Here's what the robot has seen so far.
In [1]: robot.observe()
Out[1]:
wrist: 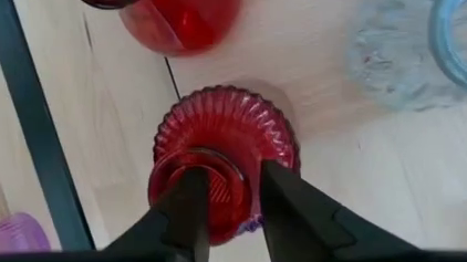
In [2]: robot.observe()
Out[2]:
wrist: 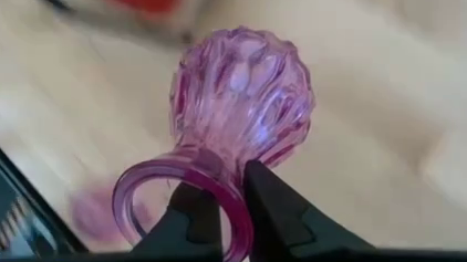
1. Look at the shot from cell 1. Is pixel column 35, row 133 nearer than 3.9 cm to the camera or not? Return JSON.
{"answer": false}
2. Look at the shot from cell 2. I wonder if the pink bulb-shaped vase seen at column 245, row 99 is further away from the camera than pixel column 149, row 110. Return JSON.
{"answer": false}
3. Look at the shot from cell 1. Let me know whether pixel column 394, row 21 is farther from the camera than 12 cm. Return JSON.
{"answer": true}
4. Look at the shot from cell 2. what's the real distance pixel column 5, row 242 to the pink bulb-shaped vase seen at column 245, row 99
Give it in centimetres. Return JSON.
{"answer_cm": 55.0}
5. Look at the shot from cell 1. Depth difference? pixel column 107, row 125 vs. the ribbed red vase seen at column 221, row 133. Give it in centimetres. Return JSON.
{"answer_cm": 15.7}
